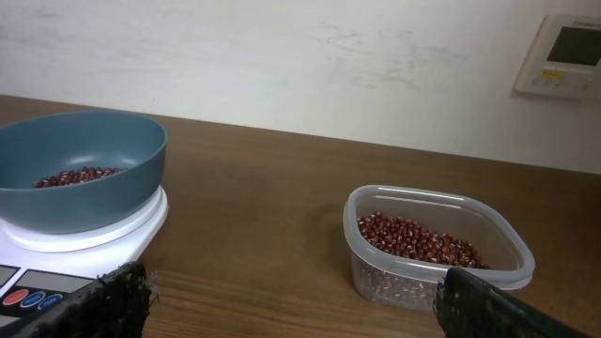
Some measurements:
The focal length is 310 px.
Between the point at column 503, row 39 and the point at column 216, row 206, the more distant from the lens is the point at column 503, row 39.
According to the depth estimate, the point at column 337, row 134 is six hundred twenty-one millimetres from the camera.
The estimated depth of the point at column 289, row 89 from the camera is five hundred eighty-seven millimetres.
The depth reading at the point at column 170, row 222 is three hundred sixty-two millimetres.
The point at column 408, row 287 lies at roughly two hundred fifty-nine millimetres from the camera.
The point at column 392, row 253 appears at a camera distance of two hundred ninety-two millimetres.
